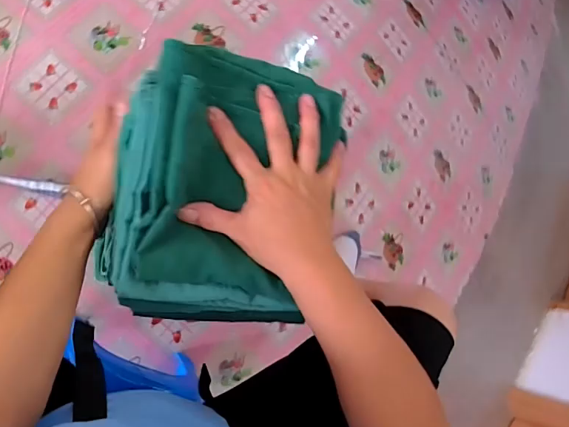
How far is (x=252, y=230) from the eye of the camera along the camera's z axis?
38.9 centimetres

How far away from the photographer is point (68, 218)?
13.62 inches

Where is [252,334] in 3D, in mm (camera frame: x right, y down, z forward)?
(-56, 232, 858)

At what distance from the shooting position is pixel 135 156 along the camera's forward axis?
0.362m

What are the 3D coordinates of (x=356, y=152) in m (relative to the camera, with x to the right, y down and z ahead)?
(0.168, -0.135, 1.012)

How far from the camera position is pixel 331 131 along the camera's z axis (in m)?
0.441

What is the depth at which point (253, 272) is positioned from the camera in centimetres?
39.5

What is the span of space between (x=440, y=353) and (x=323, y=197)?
0.772ft

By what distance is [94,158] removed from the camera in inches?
15.11

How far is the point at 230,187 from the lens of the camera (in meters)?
0.405

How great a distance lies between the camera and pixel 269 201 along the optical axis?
0.389 meters

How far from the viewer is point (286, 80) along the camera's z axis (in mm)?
425

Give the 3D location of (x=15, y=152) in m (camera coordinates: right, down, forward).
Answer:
(-0.441, -0.113, 0.662)
